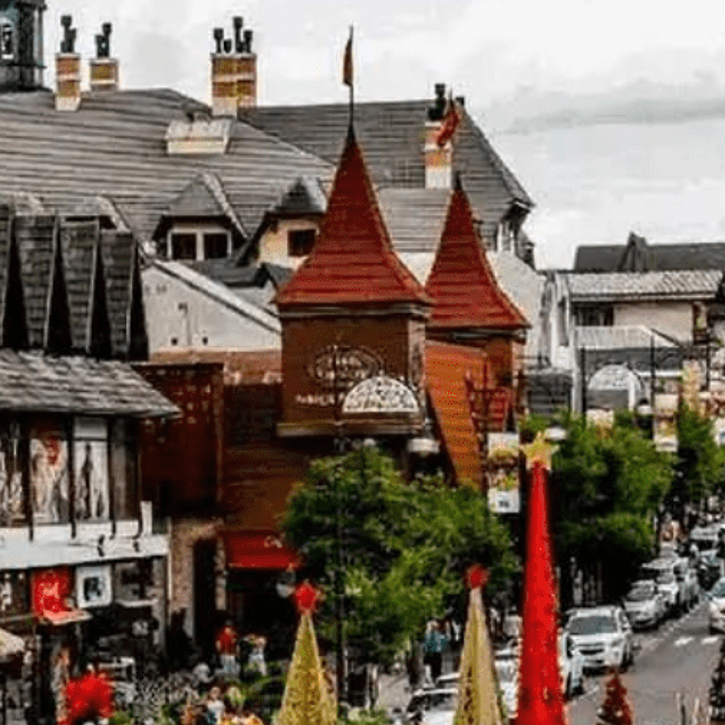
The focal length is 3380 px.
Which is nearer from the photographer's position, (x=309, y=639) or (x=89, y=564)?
(x=309, y=639)

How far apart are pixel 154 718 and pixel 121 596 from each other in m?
20.9

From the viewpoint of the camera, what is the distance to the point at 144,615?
251 ft

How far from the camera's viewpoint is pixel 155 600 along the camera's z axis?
78.6 meters

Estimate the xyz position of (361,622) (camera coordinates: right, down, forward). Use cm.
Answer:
(-3, 502, 6523)

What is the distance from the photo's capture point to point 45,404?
68245 mm

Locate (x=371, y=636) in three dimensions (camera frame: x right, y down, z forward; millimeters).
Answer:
(168, 5319, 65481)

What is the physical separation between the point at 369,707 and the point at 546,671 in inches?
1141

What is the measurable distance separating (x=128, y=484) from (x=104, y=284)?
463cm

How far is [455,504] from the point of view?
76.8m

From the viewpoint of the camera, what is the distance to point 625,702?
44939 mm

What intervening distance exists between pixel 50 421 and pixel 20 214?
5340 mm

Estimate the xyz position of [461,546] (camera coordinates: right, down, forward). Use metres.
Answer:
(2.21, 4.10, 75.37)

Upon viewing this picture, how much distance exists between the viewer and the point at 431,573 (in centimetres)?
7035

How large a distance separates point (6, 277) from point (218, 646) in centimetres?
895

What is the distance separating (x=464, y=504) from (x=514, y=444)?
28.6 metres

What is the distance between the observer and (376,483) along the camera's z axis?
71.5m

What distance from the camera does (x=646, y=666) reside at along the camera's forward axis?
7647cm

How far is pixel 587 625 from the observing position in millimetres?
74459

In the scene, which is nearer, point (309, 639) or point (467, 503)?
point (309, 639)

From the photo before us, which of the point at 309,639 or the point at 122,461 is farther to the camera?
the point at 122,461
